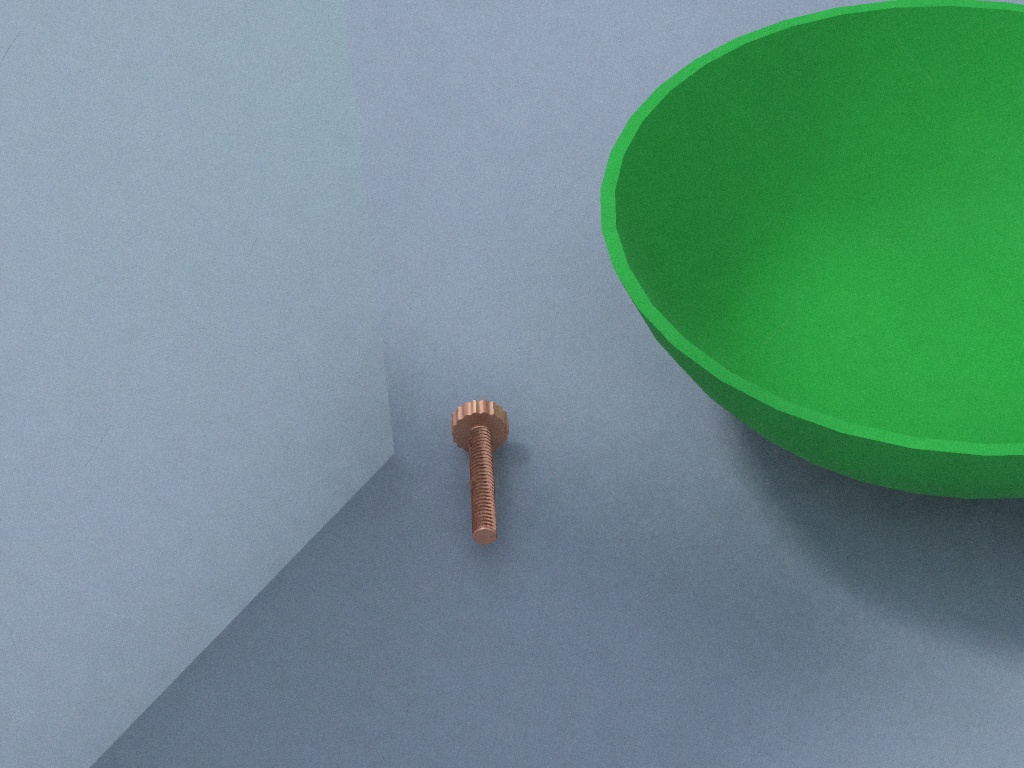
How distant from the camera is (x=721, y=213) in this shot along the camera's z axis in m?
0.49

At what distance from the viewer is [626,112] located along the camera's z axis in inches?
21.68

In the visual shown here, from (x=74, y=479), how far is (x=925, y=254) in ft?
0.70

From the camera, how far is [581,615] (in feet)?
1.41

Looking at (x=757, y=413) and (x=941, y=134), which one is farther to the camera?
(x=941, y=134)

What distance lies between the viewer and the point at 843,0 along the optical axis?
58.3 centimetres

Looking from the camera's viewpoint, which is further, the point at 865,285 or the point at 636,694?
the point at 865,285

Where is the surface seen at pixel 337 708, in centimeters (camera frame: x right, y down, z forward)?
(-3.3, 6.1, 41.5)

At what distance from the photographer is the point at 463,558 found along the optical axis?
1.449ft

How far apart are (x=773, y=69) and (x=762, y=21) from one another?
0.09 meters

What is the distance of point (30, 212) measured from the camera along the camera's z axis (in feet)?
1.11

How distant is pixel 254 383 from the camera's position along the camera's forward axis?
1.342 ft

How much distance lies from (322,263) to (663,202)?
0.303 feet

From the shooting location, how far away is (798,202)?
19.67 inches

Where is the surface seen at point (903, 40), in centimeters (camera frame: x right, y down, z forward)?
(8.9, -7.8, 50.2)

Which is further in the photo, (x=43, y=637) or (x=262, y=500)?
(x=262, y=500)

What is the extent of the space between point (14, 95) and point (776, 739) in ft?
0.59
